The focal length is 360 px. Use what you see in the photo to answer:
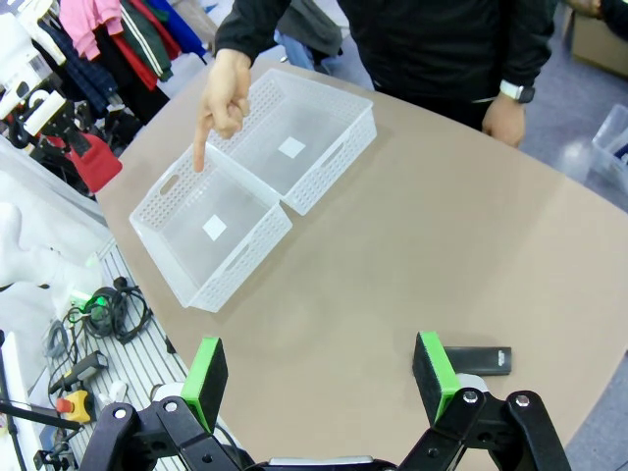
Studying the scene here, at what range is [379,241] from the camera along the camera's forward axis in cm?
50.4

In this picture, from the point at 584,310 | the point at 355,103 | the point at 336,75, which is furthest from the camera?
the point at 336,75

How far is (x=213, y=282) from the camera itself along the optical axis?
50.6 centimetres

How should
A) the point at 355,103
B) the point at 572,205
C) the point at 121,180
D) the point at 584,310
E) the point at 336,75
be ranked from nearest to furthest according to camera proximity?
the point at 584,310 < the point at 572,205 < the point at 355,103 < the point at 121,180 < the point at 336,75

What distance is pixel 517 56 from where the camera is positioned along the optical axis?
46.2 centimetres

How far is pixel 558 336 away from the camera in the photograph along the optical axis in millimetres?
350

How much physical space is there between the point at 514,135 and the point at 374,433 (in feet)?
1.78

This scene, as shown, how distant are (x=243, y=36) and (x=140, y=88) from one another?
166.6 centimetres

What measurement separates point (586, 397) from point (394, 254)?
0.32m

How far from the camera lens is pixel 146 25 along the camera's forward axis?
57.28 inches

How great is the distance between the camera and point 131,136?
2928 millimetres

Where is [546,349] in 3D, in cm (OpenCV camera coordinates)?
(27.7, 13.0, 35.1)

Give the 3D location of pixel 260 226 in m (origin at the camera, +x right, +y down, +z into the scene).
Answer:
(-0.078, -0.022, 0.507)

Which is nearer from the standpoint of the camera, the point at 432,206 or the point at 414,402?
the point at 414,402

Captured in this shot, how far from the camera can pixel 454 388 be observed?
0.319 ft

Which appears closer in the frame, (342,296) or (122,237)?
(342,296)

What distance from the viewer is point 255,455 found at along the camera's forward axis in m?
0.43

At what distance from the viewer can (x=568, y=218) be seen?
40.1 cm

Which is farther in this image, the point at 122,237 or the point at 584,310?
the point at 122,237

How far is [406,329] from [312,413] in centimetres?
16.5

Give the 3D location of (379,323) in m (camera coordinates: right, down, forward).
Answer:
(0.084, 0.107, 0.452)

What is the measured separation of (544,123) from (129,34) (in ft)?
7.07

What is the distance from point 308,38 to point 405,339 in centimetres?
196.8
